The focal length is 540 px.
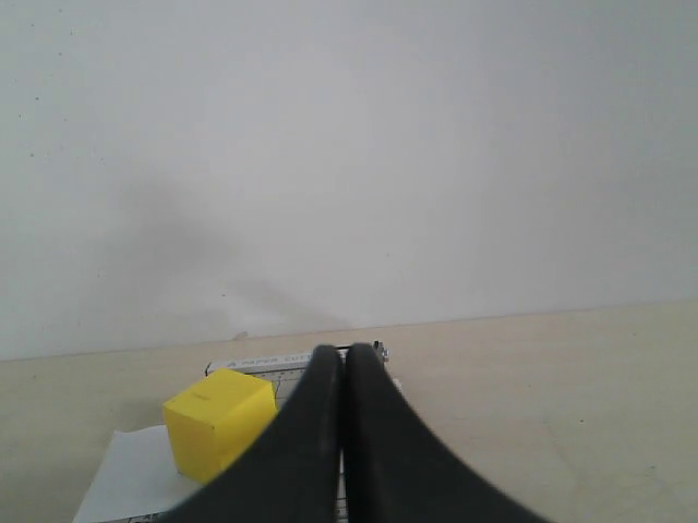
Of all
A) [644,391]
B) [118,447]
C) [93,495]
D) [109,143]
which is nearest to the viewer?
[93,495]

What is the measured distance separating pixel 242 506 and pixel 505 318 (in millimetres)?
670

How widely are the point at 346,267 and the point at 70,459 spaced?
361 millimetres

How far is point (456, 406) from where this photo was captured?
0.53 metres

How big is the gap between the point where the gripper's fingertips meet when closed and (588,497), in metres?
0.37

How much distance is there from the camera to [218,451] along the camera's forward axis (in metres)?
0.39

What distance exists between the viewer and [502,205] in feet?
2.14

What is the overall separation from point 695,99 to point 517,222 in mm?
228

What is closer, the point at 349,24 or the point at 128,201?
the point at 349,24

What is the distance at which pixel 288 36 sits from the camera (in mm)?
613

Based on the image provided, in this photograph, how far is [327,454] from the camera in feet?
0.25

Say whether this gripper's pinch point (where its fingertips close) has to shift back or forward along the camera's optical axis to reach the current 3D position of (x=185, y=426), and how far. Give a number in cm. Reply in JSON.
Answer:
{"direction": "forward", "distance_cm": 28.5}

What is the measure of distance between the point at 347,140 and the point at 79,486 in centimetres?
44.4

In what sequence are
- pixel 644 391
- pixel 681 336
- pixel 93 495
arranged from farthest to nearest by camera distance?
pixel 681 336
pixel 644 391
pixel 93 495

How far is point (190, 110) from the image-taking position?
2.134ft

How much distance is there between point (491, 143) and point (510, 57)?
0.314 ft

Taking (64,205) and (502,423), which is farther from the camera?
(64,205)

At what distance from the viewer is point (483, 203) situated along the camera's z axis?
653mm

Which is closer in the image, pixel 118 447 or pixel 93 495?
pixel 93 495

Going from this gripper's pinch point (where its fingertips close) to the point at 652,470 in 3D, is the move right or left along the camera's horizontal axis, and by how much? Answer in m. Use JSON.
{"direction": "right", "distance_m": 0.238}

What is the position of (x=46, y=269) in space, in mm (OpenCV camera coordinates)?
(-399, 51, 731)

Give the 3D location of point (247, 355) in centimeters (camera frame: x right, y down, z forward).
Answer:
(-12.3, 15.8, 68.7)

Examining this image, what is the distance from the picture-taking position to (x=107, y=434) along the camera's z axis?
56.3cm

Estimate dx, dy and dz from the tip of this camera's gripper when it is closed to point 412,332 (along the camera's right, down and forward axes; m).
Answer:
(0.088, 0.095, 0.564)

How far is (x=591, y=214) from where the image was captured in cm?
64.6

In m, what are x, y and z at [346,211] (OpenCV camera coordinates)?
(0.003, -0.024, 0.671)

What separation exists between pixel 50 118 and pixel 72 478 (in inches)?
16.54
